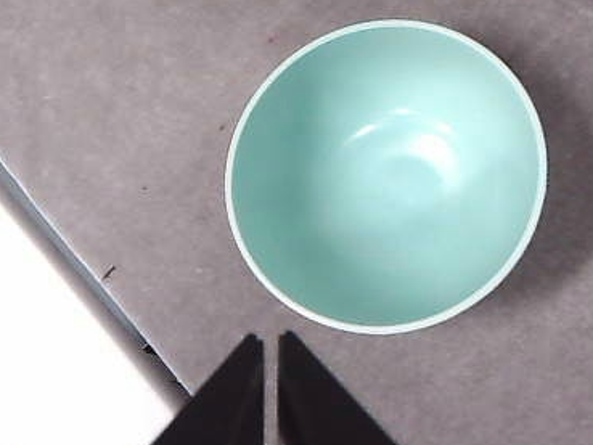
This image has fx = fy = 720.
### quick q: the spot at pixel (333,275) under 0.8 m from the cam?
yep

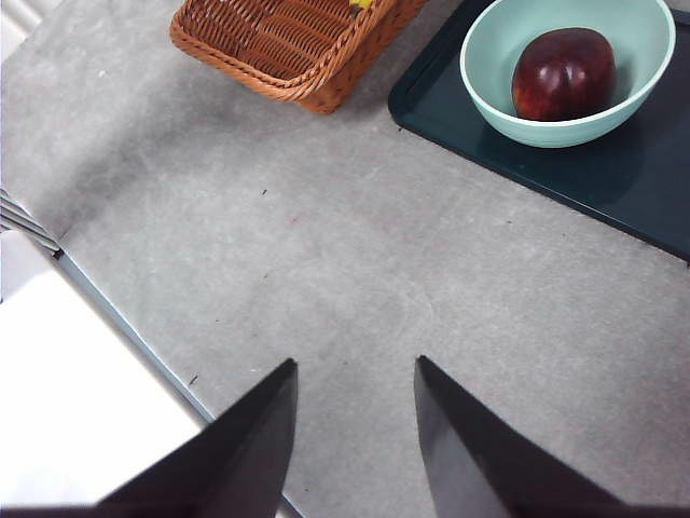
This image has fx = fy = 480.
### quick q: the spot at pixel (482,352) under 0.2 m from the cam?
nope

